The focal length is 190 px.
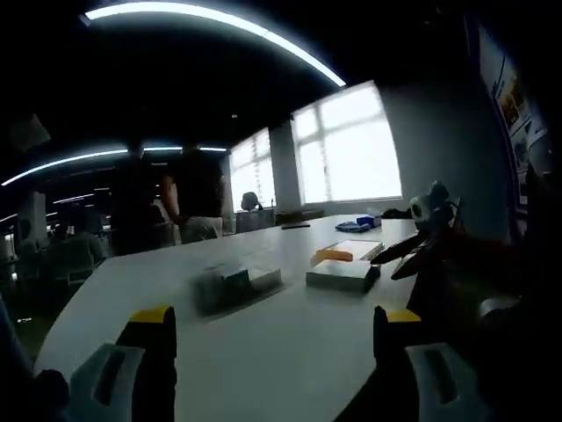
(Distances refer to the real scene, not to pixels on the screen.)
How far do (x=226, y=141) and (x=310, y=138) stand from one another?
268.0 centimetres

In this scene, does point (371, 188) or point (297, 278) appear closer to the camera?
point (297, 278)

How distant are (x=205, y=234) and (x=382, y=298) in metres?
1.226

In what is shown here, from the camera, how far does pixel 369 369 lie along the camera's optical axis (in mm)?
123

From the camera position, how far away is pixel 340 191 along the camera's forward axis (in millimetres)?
2763

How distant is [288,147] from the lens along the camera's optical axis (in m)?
3.347

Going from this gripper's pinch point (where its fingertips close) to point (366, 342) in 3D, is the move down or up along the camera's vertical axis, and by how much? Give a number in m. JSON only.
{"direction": "down", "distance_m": 0.091}

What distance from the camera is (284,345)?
188 mm

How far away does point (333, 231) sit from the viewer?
98.3cm

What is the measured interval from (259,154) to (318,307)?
4139mm

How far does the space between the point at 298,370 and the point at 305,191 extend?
3.251 meters

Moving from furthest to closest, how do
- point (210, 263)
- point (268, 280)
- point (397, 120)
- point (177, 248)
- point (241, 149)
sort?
point (241, 149), point (397, 120), point (177, 248), point (210, 263), point (268, 280)

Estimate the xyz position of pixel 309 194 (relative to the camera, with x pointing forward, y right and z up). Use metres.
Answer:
(3.231, 0.549, 0.475)

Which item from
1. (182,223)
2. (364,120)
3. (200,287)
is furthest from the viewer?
(364,120)

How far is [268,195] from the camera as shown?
395.6 cm

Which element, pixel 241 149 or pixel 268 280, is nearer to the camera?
pixel 268 280

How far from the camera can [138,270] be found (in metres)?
0.513

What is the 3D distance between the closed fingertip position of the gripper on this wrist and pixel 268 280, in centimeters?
24.7

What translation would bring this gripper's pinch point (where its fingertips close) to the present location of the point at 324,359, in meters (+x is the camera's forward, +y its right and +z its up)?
(0.031, 0.052, -0.097)

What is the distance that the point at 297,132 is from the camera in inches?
126.42

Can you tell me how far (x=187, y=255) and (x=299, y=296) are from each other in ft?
1.946

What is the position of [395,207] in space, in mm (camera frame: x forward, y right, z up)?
(2109, 1556, 194)

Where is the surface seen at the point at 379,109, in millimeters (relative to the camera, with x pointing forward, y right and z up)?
(1996, 1444, 1596)

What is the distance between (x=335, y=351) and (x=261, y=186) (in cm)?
408.5

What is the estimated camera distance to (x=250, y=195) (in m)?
2.255

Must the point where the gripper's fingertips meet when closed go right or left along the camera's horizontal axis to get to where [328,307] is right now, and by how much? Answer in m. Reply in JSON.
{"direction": "right", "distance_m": 0.082}

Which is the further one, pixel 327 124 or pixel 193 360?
pixel 327 124
